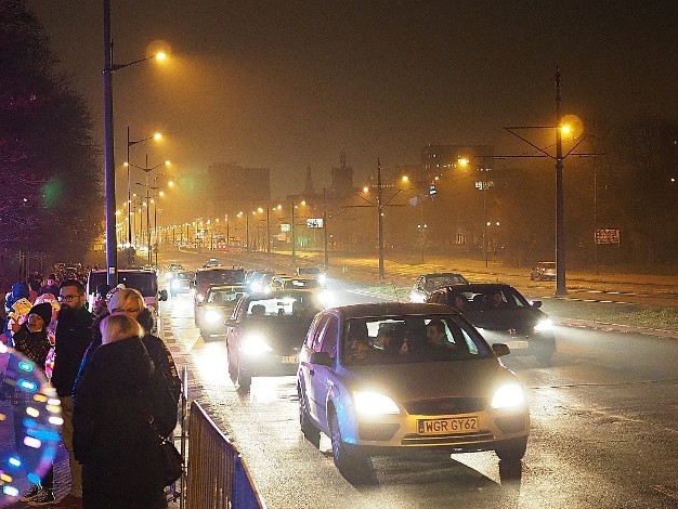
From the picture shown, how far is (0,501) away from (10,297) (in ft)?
36.1

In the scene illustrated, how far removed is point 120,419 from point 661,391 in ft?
40.8

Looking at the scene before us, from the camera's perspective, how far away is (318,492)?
9.56 m

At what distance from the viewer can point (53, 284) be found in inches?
911

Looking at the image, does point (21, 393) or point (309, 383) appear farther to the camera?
point (309, 383)

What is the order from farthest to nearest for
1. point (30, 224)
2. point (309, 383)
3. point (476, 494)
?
1. point (30, 224)
2. point (309, 383)
3. point (476, 494)

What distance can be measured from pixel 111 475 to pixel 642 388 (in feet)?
42.0

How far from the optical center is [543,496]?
9.15 metres

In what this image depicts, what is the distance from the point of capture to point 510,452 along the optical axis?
10.0 m

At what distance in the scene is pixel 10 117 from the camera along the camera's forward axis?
1840 inches

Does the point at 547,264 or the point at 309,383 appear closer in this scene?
the point at 309,383

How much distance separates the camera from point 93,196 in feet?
260

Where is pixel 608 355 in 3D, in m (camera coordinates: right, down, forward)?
(5.78, 2.18, 22.90)

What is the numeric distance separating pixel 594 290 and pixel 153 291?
2722 centimetres

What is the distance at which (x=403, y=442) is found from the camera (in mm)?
9692

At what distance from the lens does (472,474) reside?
1026 centimetres

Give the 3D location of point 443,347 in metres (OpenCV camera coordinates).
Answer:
(1.13, 1.00, 11.48)

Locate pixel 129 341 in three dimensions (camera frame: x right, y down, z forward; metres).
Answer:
(-1.17, 0.49, 5.87)

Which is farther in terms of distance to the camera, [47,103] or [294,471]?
[47,103]

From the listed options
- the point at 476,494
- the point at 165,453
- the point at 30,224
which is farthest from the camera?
the point at 30,224

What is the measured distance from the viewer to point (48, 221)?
2658 inches

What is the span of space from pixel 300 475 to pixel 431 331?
103 inches

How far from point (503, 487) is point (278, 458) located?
2.72m
